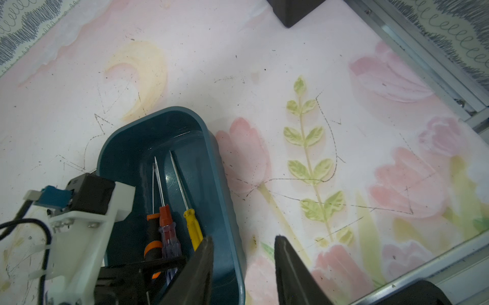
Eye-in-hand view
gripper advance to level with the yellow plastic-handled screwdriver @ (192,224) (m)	0.11
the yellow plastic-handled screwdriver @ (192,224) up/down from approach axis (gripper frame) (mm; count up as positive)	-109
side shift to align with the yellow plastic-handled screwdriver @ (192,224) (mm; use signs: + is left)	72
